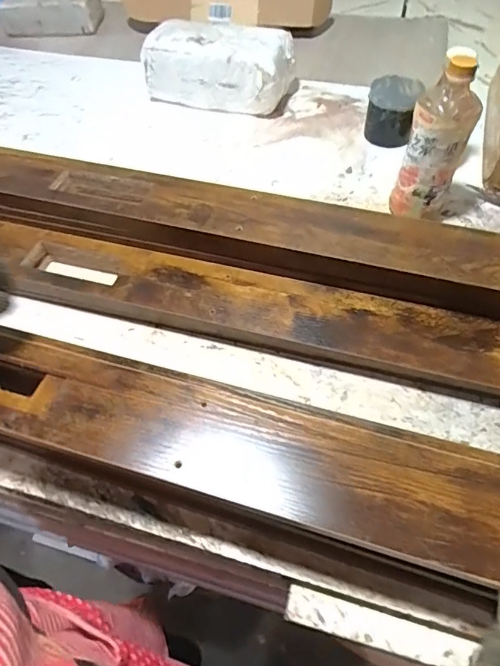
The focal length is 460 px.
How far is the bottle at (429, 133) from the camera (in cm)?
58.0
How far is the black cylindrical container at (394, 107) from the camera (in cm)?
75.0
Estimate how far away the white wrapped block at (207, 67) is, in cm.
79.9
